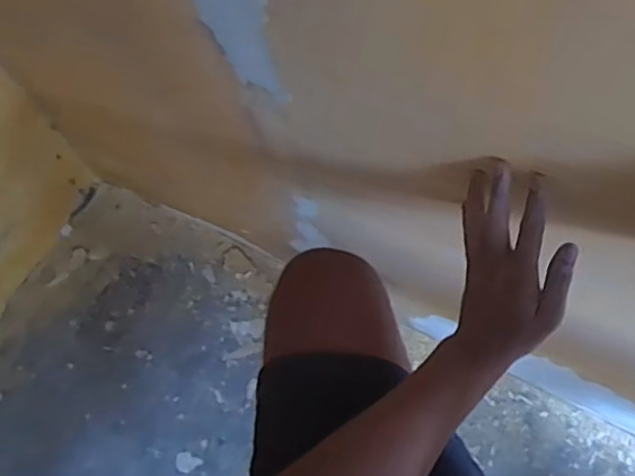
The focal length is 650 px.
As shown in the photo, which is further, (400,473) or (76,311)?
(76,311)

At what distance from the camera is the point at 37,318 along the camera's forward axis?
1237mm

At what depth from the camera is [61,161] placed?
3.848ft

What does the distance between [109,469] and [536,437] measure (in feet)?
2.369

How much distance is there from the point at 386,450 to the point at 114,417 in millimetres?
802

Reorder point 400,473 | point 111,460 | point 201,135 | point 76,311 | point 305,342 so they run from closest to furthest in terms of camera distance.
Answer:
point 400,473
point 305,342
point 201,135
point 111,460
point 76,311

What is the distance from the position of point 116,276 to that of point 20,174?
0.247 m

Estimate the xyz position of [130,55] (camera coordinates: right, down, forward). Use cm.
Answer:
(-24.3, -23.8, 90.4)

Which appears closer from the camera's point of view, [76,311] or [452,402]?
[452,402]

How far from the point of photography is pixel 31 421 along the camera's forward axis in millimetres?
1160

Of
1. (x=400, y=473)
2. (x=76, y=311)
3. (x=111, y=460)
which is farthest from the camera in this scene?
(x=76, y=311)

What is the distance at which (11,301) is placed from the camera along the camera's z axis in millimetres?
1227

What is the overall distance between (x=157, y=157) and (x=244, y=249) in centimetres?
24.0

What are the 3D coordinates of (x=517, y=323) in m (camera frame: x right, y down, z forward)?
(0.160, 0.069, 0.500)

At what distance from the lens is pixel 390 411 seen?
496 millimetres

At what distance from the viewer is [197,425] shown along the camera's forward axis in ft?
3.670

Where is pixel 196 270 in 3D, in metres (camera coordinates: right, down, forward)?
(-0.215, 0.063, 1.209)

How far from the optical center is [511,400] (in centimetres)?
105.8

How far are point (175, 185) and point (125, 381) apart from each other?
361 millimetres

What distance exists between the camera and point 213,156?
3.276 ft

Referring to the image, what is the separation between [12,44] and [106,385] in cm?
57.2

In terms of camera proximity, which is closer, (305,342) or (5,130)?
(305,342)

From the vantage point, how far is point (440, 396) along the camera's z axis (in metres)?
0.499
